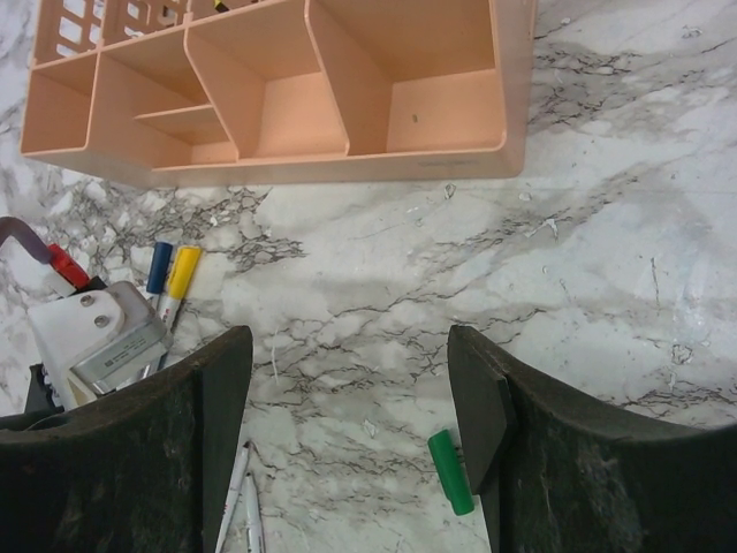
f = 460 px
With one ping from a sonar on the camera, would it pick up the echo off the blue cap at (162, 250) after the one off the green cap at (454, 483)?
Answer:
yes
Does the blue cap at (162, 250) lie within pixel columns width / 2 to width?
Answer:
no
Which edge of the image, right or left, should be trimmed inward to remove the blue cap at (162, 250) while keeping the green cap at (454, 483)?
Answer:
left
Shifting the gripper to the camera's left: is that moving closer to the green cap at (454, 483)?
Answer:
no
